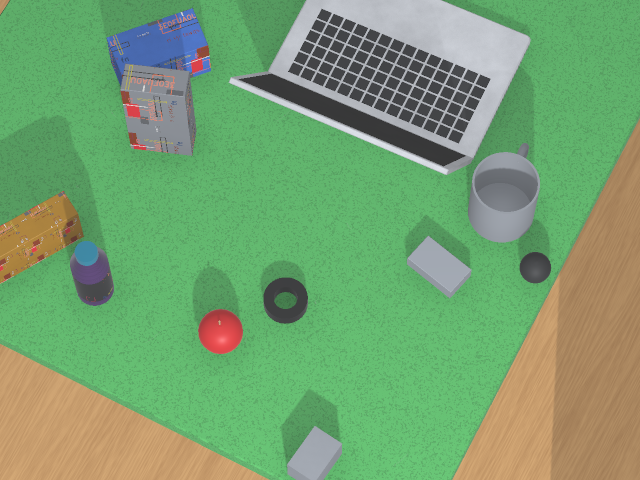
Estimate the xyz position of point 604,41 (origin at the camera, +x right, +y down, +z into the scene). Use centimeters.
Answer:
(40.5, -28.3, 320.8)

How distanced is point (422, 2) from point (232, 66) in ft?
0.943

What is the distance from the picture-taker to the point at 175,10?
10.594 ft

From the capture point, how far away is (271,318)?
3043 mm

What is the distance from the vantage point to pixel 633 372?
3.794 metres

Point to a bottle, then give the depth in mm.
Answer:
[91, 274], 2962 mm

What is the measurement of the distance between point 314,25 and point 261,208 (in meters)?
0.288

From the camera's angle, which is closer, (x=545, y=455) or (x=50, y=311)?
(x=50, y=311)

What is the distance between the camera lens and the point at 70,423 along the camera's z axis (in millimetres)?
3760

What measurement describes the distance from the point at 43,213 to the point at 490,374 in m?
0.636

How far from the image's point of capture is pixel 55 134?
3152mm

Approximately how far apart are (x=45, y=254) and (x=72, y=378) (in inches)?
6.90

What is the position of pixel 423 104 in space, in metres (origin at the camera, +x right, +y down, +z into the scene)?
(0.145, -0.190, 3.155)

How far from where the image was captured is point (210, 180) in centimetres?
312.5

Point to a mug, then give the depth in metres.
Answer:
(504, 195), 3.110 metres

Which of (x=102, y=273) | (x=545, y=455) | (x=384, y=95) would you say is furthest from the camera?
(x=545, y=455)

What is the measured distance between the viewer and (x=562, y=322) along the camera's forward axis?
382.9 centimetres

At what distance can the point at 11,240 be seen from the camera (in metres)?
3.002

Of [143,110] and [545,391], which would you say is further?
[545,391]
